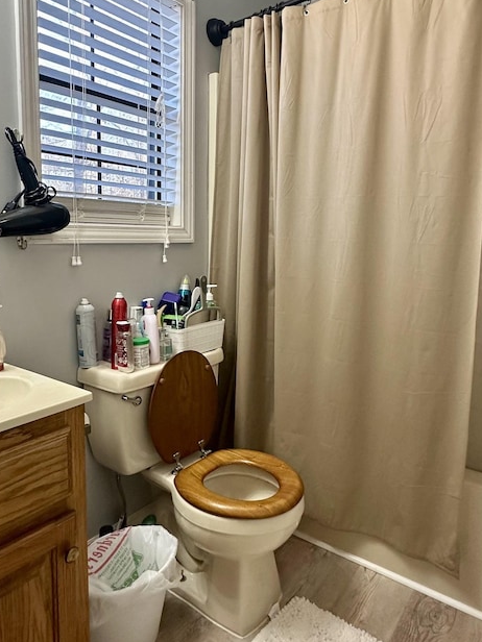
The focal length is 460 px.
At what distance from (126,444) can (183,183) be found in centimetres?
101

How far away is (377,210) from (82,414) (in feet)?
3.62

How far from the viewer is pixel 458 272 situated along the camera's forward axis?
1.40 m

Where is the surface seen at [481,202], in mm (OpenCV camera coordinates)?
(717, -355, 1337)

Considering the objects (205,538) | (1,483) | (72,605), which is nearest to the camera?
(1,483)

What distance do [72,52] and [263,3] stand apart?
1.10 m

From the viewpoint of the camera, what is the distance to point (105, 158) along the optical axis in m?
1.59

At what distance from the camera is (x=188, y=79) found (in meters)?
1.77

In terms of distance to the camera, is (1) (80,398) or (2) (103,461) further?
(2) (103,461)

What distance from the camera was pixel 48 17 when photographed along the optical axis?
4.42ft

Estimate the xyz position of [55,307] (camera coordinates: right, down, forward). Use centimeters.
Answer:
(-59, -5, 149)

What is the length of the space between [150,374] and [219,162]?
3.09 ft

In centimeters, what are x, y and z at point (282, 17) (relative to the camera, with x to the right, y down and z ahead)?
(15, -111, 159)

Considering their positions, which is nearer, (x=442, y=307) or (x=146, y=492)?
(x=442, y=307)

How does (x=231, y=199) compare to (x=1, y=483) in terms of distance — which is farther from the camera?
(x=231, y=199)

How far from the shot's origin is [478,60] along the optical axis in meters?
1.29

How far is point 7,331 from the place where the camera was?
1386 millimetres

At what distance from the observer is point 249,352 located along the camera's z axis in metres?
1.87

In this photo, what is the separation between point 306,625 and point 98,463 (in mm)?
850

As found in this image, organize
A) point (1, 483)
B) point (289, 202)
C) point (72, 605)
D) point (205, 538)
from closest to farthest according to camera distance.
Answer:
point (1, 483), point (72, 605), point (205, 538), point (289, 202)

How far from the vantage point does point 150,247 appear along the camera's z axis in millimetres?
1761

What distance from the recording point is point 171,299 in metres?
1.78

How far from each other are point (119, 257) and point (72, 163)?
353 mm
